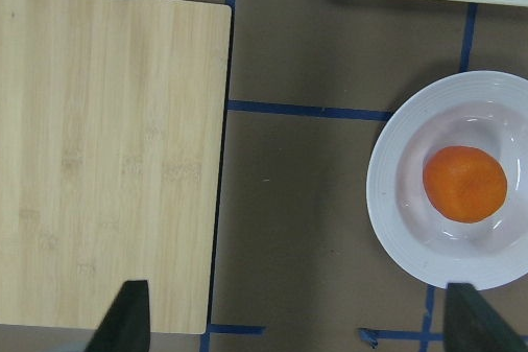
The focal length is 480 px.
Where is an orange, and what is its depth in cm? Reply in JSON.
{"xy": [464, 180], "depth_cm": 44.8}
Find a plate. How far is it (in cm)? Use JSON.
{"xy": [495, 112], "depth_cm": 48.2}
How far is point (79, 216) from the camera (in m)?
0.485
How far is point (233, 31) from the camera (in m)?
0.477
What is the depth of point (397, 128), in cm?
46.9
